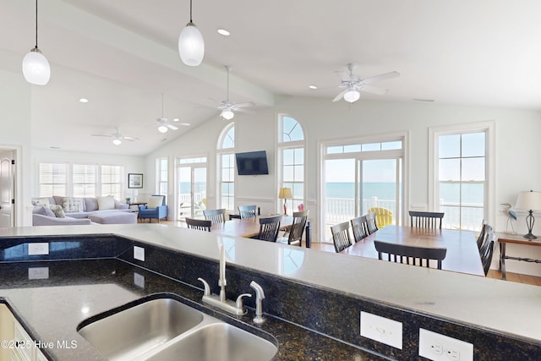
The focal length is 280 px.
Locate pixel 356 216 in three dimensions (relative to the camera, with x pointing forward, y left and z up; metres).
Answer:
(5.43, -1.66, -0.69)

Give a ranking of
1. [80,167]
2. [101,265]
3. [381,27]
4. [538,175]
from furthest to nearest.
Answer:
[80,167]
[538,175]
[381,27]
[101,265]

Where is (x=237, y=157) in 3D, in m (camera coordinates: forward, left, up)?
(7.11, 0.85, 0.58)

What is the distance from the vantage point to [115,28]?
3.30 meters

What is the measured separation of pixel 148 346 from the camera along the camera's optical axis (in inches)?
48.6

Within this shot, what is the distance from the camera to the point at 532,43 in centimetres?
217

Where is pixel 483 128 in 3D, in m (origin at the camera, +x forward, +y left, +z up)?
(4.18, -3.16, 0.77)

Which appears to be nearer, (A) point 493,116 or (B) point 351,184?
(A) point 493,116

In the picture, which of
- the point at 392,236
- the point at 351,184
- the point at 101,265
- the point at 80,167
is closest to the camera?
the point at 101,265

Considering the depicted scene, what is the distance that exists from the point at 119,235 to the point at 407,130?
4590 mm

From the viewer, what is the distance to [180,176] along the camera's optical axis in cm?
938

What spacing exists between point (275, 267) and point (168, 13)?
9.89 ft

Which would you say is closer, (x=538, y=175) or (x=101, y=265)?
(x=101, y=265)

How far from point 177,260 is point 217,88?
396 cm

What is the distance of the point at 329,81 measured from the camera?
14.6 feet

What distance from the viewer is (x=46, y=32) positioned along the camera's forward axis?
9.61 ft

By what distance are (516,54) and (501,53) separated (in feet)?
0.35

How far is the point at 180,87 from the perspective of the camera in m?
4.79

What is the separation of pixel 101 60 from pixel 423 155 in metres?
4.96

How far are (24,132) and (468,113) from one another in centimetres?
716

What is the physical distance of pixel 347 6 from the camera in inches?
87.7

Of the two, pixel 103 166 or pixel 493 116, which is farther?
pixel 103 166

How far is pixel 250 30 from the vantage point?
298cm
